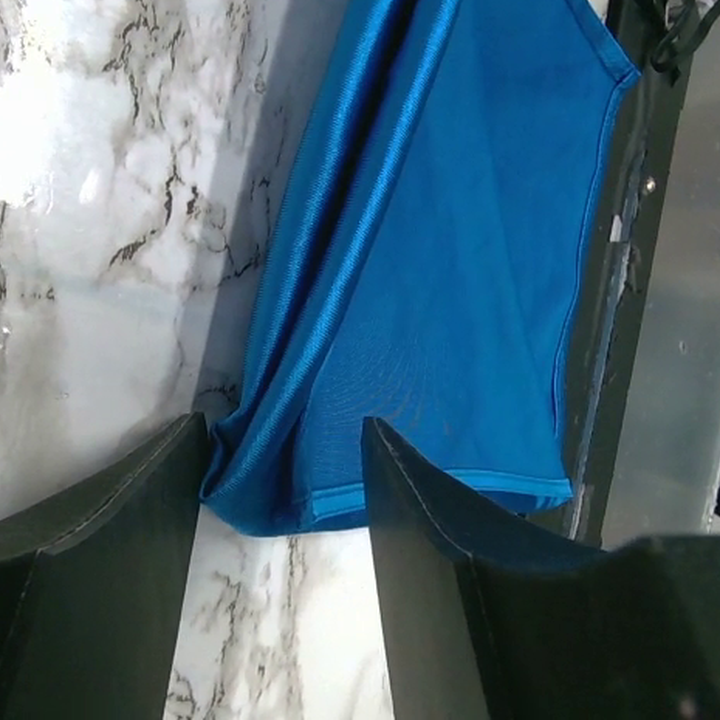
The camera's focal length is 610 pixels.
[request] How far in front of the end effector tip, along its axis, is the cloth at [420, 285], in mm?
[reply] 67 mm.
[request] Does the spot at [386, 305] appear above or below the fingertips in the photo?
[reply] Above.
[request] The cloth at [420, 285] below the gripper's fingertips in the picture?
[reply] No.
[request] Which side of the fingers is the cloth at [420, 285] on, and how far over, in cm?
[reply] 5 cm to the right.
